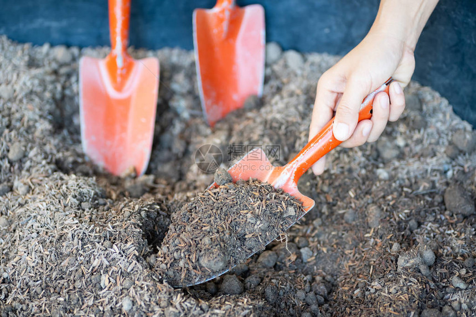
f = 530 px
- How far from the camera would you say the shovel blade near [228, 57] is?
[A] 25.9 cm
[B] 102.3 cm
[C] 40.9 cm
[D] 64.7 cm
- [D]
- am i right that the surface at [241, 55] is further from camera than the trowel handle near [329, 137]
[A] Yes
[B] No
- [A]
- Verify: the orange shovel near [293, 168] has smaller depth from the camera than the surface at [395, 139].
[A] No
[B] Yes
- [B]
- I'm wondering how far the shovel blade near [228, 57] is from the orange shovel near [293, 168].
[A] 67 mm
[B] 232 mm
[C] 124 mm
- [B]
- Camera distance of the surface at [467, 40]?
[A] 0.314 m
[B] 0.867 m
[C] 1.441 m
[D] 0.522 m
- [D]
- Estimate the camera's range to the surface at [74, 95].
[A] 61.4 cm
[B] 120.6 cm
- [A]
